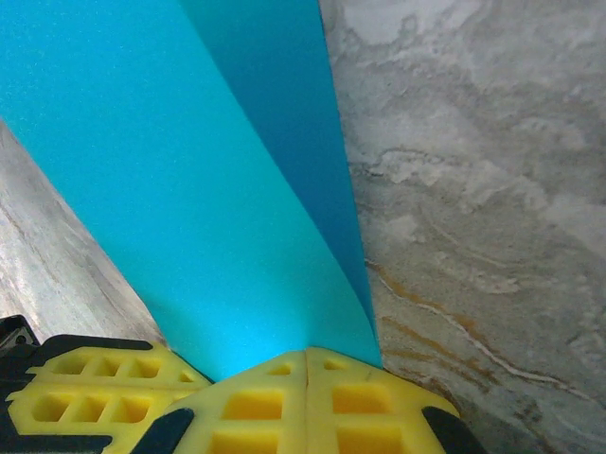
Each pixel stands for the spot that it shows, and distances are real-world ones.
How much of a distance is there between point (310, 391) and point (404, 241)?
0.033m

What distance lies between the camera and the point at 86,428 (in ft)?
0.355

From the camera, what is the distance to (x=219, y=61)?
66mm

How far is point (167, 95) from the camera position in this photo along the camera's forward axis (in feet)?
0.257

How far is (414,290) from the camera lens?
0.068m

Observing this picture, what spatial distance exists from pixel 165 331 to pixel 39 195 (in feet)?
0.431

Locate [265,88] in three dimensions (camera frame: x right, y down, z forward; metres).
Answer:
(-0.007, -0.025, 0.065)

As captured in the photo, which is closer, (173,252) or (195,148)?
(195,148)

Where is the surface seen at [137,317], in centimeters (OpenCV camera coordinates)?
(-7.5, 4.1, 16.6)

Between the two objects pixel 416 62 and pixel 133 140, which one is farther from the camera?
pixel 133 140

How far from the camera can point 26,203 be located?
23.2 cm

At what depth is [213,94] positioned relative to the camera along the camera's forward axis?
7.1 cm

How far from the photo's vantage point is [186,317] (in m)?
0.125

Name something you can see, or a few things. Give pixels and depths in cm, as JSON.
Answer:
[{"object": "paper", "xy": [189, 189], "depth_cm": 8.9}]

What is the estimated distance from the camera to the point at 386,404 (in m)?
0.070

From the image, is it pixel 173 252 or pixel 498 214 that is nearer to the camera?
pixel 498 214

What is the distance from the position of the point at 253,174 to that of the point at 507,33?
48 mm
